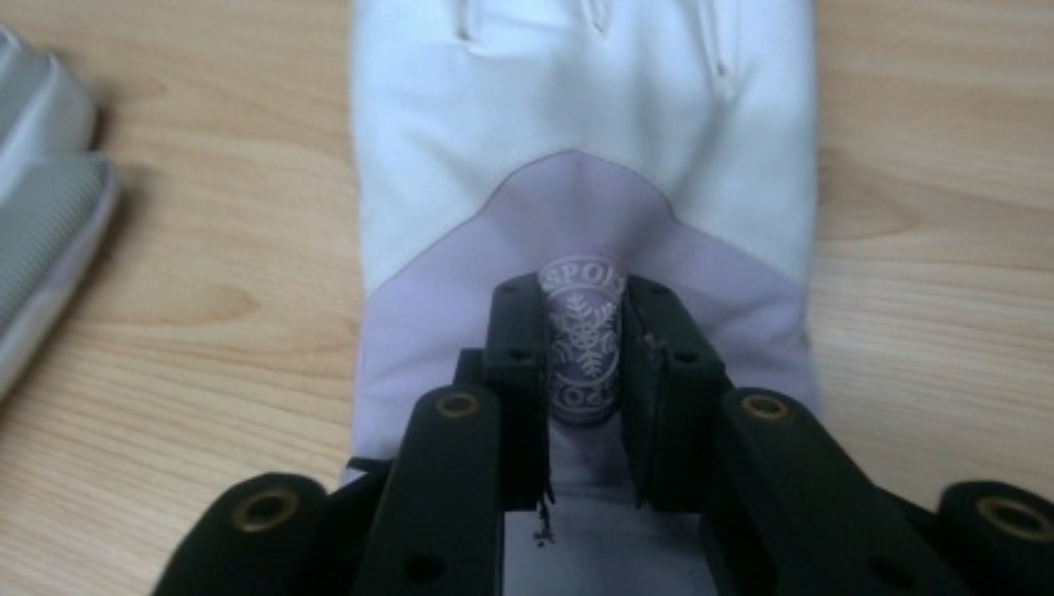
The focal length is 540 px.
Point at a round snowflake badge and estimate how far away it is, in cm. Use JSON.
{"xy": [580, 346], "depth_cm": 8.9}
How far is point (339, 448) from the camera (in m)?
0.135
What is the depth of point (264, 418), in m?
0.141
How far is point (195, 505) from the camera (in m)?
0.137
